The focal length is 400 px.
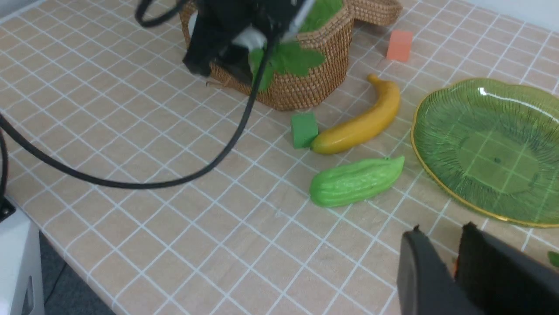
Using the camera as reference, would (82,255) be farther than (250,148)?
No

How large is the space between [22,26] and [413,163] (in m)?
0.81

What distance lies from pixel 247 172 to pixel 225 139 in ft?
0.24

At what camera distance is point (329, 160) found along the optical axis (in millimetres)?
565

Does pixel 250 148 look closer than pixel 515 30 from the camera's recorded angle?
Yes

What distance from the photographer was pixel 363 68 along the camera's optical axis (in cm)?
69.0

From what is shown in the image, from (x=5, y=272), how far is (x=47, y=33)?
0.52 meters

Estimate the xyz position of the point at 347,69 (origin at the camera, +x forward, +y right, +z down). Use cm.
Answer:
(68.9, 10.4, -16.5)

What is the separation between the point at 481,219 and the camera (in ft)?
1.63

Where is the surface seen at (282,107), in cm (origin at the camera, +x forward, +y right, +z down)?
(62.1, -0.9, -8.9)

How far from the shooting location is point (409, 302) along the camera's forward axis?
8.4cm

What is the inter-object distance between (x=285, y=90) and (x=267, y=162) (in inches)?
4.50

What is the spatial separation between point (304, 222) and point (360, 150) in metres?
0.14

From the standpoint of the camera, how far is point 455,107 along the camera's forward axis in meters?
0.60

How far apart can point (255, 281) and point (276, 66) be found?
290 mm

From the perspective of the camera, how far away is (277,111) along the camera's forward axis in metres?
0.63

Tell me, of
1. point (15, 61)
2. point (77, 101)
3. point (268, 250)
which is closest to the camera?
point (268, 250)

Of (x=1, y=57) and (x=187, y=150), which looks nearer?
(x=187, y=150)

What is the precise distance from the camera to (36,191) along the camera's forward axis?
0.54 meters

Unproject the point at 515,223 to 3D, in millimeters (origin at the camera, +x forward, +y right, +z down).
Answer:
(469, 267, 70)

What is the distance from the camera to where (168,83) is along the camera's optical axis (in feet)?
2.23

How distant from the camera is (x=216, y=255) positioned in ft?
1.56

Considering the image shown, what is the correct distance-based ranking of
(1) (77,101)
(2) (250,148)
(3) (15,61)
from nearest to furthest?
(2) (250,148), (1) (77,101), (3) (15,61)
